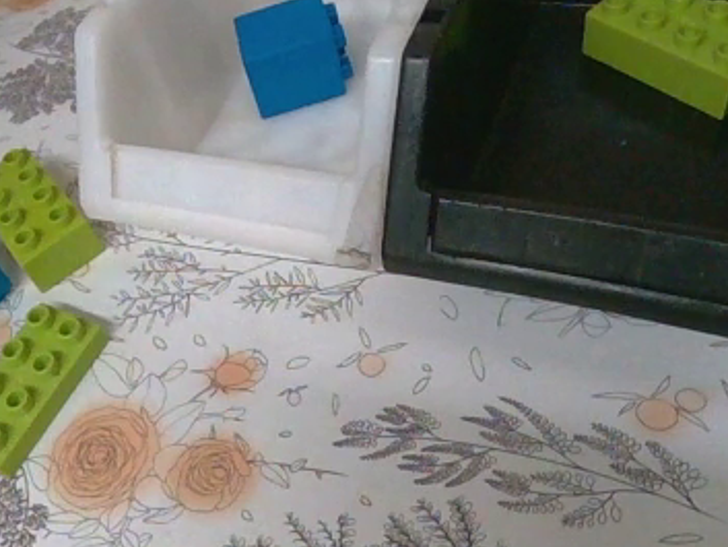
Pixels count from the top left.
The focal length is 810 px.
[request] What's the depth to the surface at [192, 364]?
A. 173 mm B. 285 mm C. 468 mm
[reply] B
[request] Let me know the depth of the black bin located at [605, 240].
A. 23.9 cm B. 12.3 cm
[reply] A
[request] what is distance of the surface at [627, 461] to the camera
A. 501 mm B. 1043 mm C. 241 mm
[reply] C
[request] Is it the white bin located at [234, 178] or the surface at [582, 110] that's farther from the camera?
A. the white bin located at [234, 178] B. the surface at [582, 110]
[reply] B
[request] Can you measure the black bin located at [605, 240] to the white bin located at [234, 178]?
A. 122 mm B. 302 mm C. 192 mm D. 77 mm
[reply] A
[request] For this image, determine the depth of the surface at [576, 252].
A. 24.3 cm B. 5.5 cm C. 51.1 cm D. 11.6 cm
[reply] A
